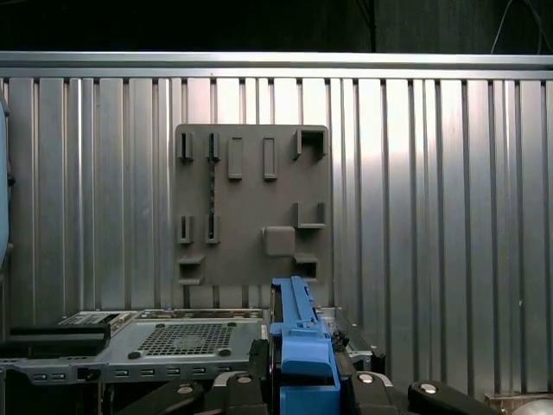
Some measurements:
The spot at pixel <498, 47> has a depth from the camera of 133cm.
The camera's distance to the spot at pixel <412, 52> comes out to 130cm.
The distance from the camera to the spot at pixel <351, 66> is 47cm.
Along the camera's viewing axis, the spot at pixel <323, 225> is 43cm out.
